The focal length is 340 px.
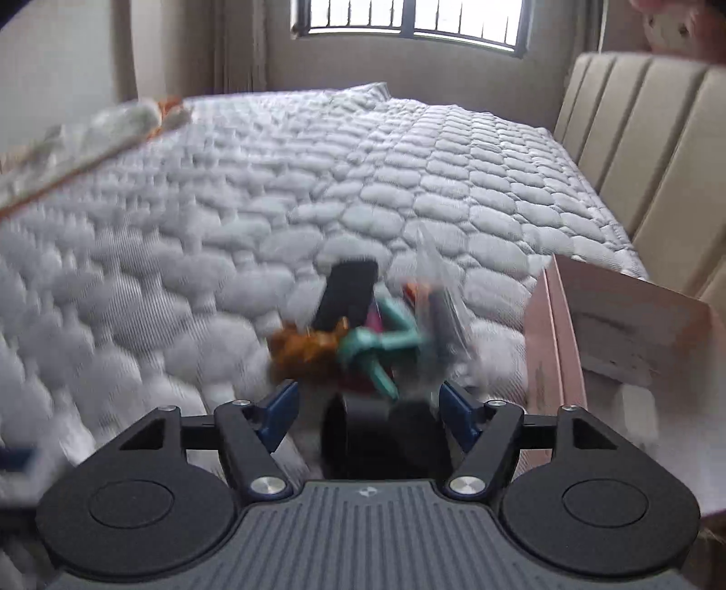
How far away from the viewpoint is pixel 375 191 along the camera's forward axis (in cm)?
43.1

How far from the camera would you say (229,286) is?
0.287 meters

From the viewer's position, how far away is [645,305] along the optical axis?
8.79 inches

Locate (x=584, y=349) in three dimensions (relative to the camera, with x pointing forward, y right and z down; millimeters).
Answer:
(224, 169, 34)

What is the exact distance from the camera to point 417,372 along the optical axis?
0.207 meters

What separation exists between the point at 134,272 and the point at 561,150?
972mm

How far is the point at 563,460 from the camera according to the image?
5.9 centimetres

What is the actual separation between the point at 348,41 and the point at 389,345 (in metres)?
2.076

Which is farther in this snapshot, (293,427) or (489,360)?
(489,360)

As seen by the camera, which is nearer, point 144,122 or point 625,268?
point 625,268

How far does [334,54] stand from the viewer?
63.53 inches

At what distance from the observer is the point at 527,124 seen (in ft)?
5.180

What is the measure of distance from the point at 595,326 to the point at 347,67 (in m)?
2.043

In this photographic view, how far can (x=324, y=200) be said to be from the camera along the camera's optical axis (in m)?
0.408

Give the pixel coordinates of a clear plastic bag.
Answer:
[436, 272]

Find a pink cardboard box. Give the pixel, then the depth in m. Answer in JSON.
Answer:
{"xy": [613, 327], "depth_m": 0.243}

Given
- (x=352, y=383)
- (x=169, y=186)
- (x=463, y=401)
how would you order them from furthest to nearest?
1. (x=169, y=186)
2. (x=352, y=383)
3. (x=463, y=401)

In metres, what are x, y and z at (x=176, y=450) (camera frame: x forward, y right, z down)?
(0.061, -0.043, 0.032)

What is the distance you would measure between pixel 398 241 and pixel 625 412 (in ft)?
0.877
